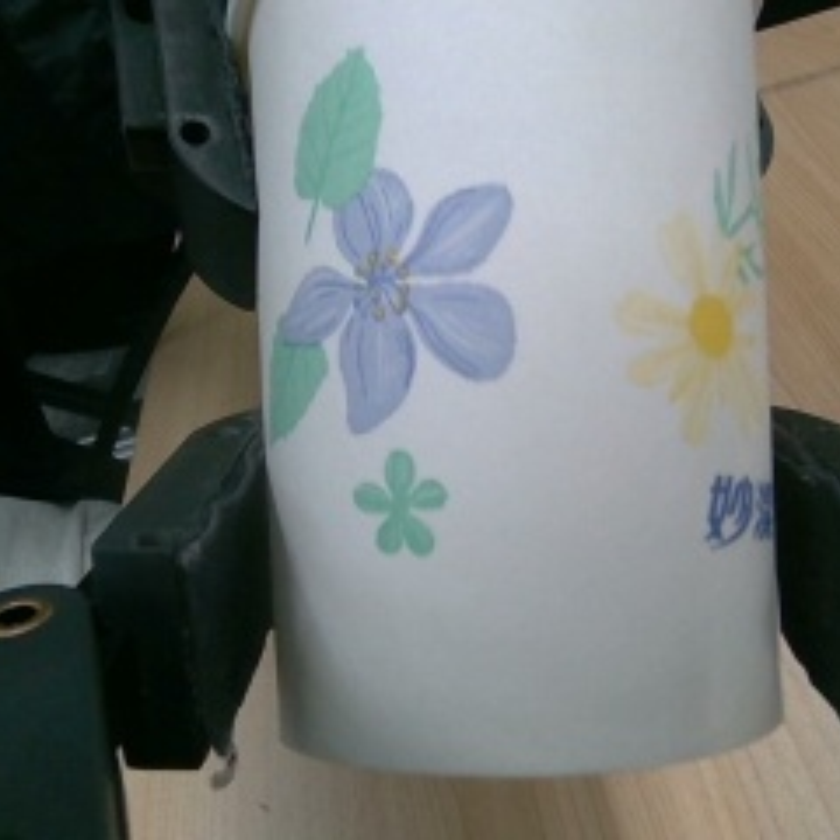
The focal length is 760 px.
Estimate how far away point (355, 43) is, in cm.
7.4
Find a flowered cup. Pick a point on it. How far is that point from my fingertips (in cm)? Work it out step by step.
Where the fingertips would meet: pixel (513, 464), depth ≈ 11.2 cm
Flowered cup: pixel (509, 148), depth ≈ 6.9 cm
Ahead = object depth - fingertip depth = 6.9 - 11.2 = -4.3 cm
Right of the fingertips ≈ -0.4 cm
Down from the fingertips ≈ -3.1 cm
Straight-line distance = √(ahead² + right² + down²) = √((-4.3)² + (-0.4)² + (-3.1)²) = 5.3 cm
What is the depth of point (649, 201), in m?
0.07
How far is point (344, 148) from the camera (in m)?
0.07
